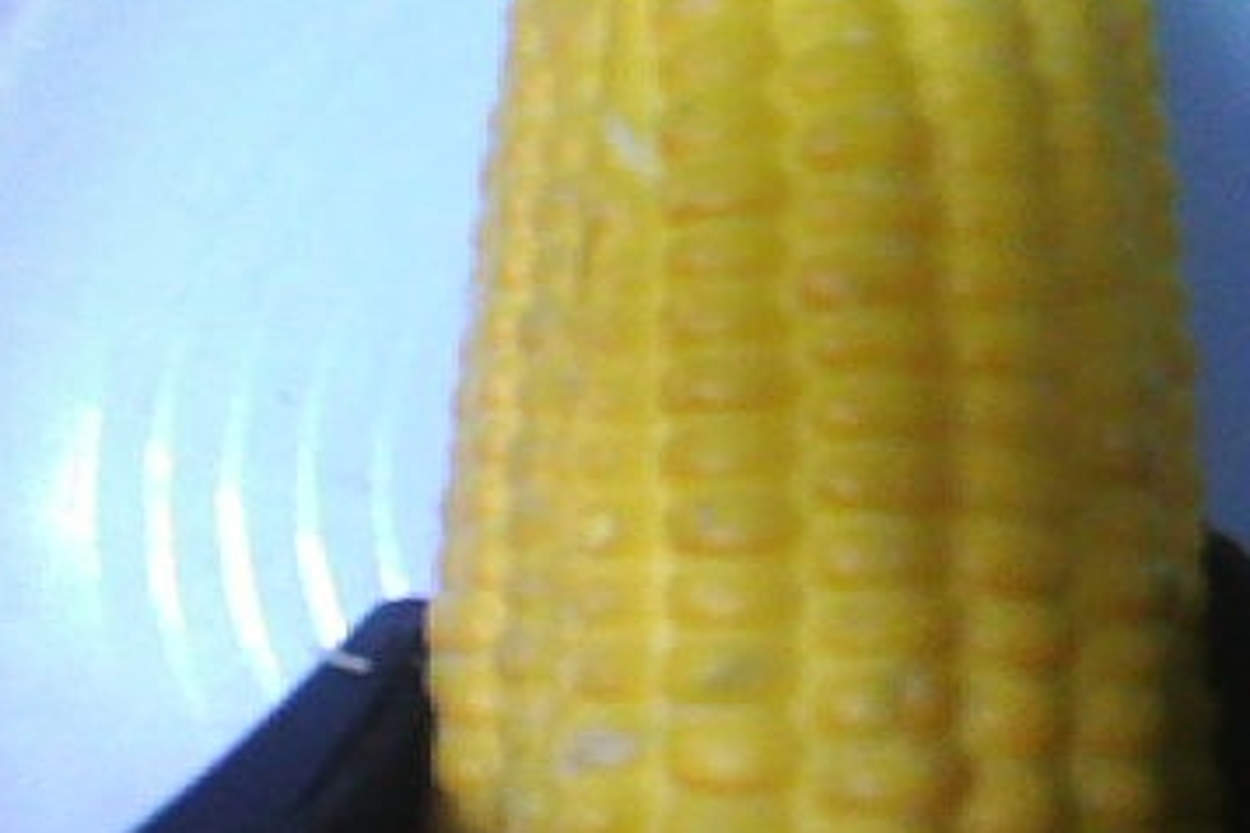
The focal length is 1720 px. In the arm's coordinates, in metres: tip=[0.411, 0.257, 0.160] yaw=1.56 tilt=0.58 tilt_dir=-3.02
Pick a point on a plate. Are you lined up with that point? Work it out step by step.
Plate: at (89, 71)
Going straight down, the gripper lands at: (835, 715)
Error right in the image ≈ -0.071 m
Error up in the image ≈ 0.057 m
Image right, in the arm's axes = (cos(yaw), sin(yaw)) = (cos(1.56), sin(1.56)) = (0.011, 1.000)
Image up, in the arm's axes = (-sin(yaw), cos(yaw)) = (-1.000, 0.011)
Move = error right × image right + error up × image up = -0.071 × (0.011, 1.000) + 0.057 × (-1.000, 0.011) = (-0.058, -0.070) m
New position = tip + move = (0.411, 0.257) + (-0.058, -0.070) = (0.353, 0.187) m
Length of the move = √((-0.058)² + (-0.070)²) = 0.091 m
Lined up (within 0.02 m)? 0.091 ≥ 0.02, so no
